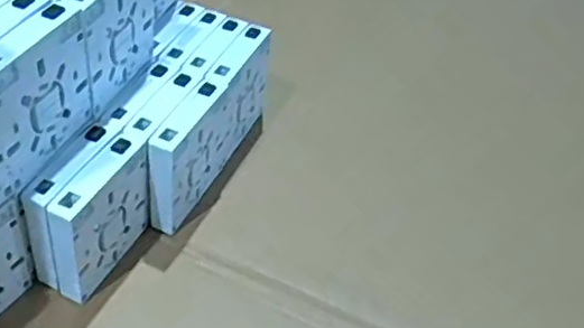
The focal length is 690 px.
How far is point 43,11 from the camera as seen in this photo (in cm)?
39.8

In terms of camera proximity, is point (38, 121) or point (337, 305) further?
point (337, 305)

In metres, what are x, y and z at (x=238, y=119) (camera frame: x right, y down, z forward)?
(-0.045, -0.037, 0.569)

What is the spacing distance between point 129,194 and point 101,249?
0.043 metres

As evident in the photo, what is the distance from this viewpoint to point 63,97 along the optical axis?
423 mm

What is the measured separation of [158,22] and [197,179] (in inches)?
5.71

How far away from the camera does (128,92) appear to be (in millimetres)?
492

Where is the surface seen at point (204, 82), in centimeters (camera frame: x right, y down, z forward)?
(-6.5, -6.1, 50.8)

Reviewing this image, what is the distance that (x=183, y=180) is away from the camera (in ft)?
1.615

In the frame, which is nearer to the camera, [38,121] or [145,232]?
[38,121]

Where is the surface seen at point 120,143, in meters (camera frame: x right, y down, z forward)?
(-0.115, -0.014, 0.449)

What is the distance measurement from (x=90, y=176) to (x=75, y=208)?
0.028m

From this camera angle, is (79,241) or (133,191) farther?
(133,191)

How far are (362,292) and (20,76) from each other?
0.269 meters

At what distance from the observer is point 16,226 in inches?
16.36

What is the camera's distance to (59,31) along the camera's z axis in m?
0.397

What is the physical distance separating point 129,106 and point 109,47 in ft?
0.152

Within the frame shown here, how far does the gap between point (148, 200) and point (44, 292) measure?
99 mm

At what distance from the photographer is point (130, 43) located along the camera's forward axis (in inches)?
19.08

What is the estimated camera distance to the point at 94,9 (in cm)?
42.3

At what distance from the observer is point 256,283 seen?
48.6 centimetres
